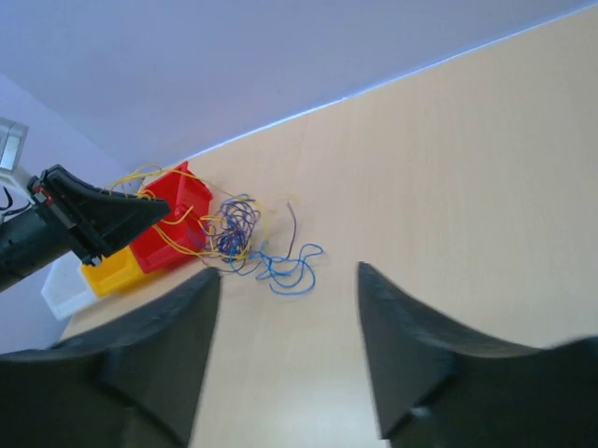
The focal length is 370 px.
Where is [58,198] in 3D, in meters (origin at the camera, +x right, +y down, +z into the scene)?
(-0.223, -0.026, 0.337)

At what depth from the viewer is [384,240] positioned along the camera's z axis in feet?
1.44

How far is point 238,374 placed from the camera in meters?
0.44

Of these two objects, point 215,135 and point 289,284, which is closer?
point 289,284

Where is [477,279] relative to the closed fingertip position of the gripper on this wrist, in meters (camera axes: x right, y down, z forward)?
(0.176, 0.032, 0.205)

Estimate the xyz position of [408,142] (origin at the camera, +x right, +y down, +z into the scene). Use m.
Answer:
(0.150, -0.117, 0.512)

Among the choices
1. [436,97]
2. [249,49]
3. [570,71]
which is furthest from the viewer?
[249,49]

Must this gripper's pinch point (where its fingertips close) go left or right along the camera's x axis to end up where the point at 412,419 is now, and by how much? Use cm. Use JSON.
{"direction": "right", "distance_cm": 2.8}

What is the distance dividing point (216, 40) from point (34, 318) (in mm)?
649

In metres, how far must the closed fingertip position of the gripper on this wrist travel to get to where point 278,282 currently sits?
0.35

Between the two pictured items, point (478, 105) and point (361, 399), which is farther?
point (478, 105)

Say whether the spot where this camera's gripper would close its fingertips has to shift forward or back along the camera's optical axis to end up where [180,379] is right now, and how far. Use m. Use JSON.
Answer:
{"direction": "back", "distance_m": 0.052}

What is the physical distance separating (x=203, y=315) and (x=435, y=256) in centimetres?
32.4

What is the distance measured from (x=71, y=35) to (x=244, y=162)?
0.40 meters

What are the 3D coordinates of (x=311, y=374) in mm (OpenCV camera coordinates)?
(12, 157, 390)

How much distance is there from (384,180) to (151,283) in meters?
0.44

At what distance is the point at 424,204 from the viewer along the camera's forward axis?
438 mm

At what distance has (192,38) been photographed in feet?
2.12

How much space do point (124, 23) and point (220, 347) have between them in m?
0.58

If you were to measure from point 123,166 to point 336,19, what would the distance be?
2.163ft

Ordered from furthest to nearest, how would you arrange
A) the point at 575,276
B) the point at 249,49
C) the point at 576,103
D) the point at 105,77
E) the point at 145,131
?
the point at 145,131
the point at 105,77
the point at 249,49
the point at 576,103
the point at 575,276

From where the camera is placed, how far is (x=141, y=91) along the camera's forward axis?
771 millimetres

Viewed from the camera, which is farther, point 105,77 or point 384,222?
point 105,77

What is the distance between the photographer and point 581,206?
34.1 centimetres

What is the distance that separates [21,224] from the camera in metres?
0.34

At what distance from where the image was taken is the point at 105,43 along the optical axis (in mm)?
688

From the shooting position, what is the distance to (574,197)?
1.148 ft
